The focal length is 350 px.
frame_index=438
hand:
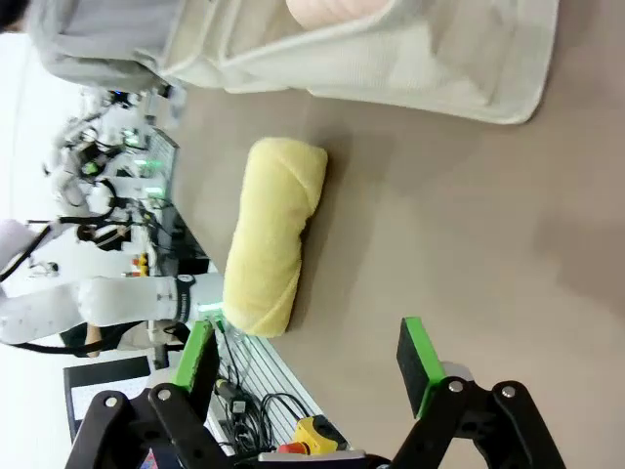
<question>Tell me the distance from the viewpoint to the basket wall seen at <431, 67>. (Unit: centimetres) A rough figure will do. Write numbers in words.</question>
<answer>fifteen centimetres</answer>
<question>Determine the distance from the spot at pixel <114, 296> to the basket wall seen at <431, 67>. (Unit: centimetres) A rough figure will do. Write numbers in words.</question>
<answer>seventy-seven centimetres</answer>
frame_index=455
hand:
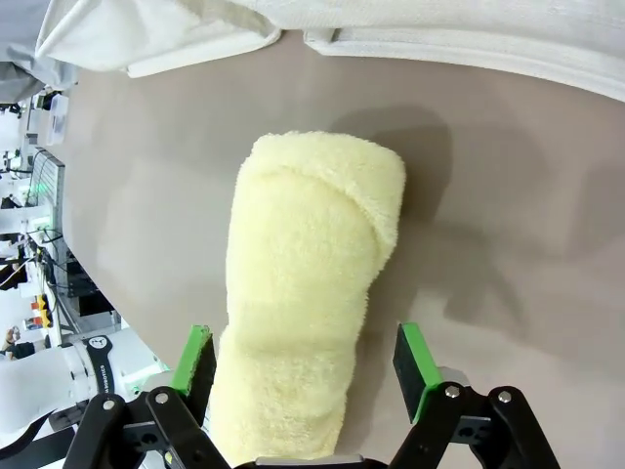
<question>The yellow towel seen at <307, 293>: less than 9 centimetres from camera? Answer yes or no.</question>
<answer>no</answer>
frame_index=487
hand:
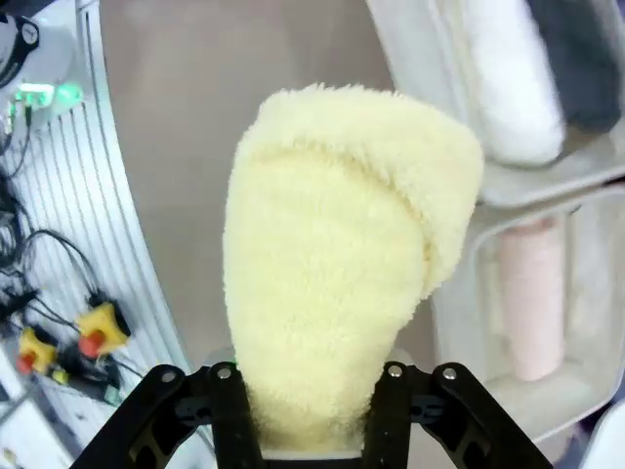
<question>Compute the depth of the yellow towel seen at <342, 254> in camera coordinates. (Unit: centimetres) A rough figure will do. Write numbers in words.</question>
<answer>eight centimetres</answer>
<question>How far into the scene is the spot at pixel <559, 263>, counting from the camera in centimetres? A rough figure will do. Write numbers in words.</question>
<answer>thirty-two centimetres</answer>
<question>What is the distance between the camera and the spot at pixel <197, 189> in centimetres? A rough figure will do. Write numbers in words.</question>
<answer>thirty-eight centimetres</answer>
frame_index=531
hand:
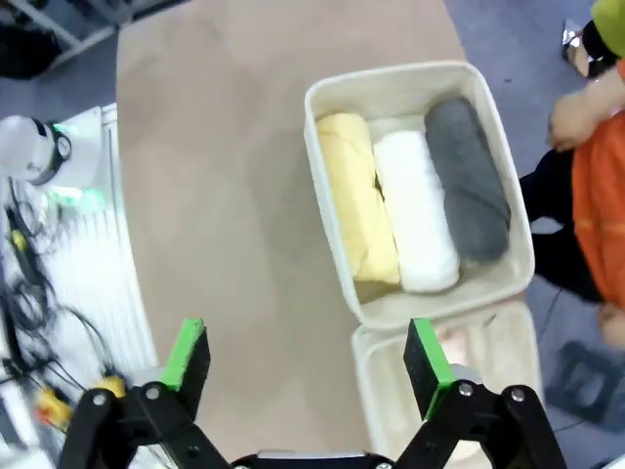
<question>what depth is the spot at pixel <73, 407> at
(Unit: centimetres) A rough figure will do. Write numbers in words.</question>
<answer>sixty-seven centimetres</answer>
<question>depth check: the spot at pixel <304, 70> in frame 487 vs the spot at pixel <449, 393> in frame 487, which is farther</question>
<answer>the spot at pixel <304, 70> in frame 487</answer>
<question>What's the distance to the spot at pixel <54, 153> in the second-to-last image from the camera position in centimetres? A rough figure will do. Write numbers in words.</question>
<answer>fifty centimetres</answer>
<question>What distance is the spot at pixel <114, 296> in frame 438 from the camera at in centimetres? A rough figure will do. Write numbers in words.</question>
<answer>seventy centimetres</answer>
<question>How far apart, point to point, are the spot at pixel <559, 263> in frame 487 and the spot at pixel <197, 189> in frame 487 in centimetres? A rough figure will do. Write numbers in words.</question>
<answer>forty-one centimetres</answer>
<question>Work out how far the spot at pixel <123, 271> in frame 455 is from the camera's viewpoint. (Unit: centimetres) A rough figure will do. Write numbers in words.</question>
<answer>forty centimetres</answer>
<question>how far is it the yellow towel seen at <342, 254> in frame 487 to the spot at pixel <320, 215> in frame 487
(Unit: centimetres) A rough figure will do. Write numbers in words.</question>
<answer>one centimetre</answer>
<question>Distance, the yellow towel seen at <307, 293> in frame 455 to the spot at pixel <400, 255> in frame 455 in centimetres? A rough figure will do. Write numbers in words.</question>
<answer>six centimetres</answer>
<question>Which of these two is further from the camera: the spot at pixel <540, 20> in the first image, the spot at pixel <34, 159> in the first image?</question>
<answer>the spot at pixel <34, 159> in the first image</answer>
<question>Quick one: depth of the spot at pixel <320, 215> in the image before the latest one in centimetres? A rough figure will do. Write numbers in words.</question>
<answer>eight centimetres</answer>
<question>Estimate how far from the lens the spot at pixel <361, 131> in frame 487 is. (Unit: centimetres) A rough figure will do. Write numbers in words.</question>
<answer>eight centimetres</answer>
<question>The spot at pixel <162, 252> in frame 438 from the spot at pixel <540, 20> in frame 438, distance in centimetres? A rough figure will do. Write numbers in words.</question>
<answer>one hundred ninety-four centimetres</answer>
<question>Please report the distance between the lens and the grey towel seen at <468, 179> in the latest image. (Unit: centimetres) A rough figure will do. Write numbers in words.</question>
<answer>thirty-eight centimetres</answer>
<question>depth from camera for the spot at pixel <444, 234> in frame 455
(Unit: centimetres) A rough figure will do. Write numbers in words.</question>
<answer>seventeen centimetres</answer>
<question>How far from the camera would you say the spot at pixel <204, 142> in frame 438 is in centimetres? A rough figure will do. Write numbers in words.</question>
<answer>seventy-two centimetres</answer>
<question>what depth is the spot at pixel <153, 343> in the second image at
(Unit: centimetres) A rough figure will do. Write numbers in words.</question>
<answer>thirty-seven centimetres</answer>
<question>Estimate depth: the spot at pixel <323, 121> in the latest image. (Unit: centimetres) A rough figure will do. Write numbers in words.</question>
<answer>forty-three centimetres</answer>
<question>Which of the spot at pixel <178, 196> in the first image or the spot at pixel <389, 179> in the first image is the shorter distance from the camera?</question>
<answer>the spot at pixel <389, 179> in the first image</answer>
